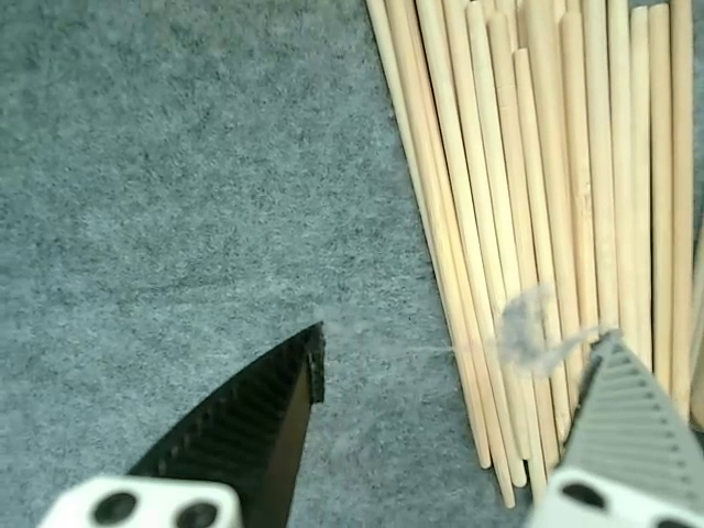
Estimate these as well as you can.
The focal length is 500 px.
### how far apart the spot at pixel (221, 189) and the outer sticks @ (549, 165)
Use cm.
10.6

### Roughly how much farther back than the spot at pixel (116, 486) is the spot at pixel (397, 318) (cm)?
10.4

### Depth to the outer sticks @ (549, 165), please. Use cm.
15.1

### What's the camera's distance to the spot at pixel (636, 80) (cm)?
14.9

